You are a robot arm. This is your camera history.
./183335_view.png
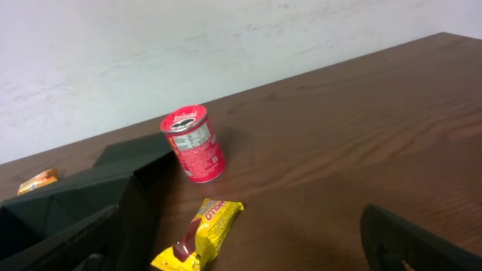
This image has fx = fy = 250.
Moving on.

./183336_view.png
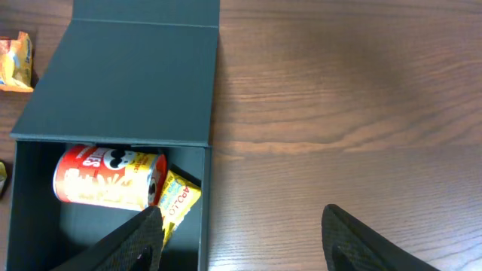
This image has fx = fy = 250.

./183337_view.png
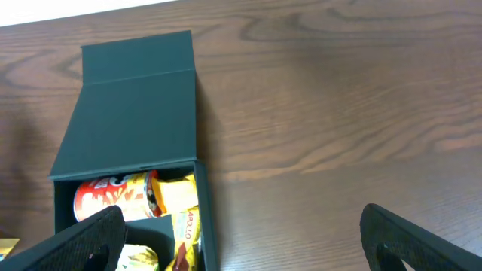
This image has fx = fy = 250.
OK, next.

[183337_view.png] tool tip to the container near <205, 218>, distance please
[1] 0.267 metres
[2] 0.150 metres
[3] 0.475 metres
[1] 0.267 metres
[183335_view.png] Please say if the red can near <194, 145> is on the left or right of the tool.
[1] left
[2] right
[1] left
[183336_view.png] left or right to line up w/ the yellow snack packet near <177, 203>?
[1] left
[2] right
[1] left
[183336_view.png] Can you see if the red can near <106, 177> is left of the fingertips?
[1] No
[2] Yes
[2] Yes
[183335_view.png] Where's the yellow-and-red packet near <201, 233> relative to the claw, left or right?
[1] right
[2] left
[2] left
